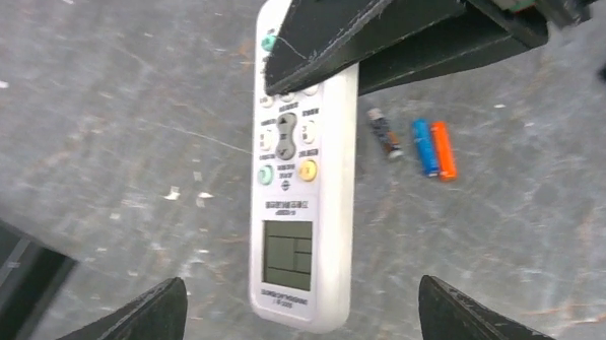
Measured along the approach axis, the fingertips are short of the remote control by 1.3 in.
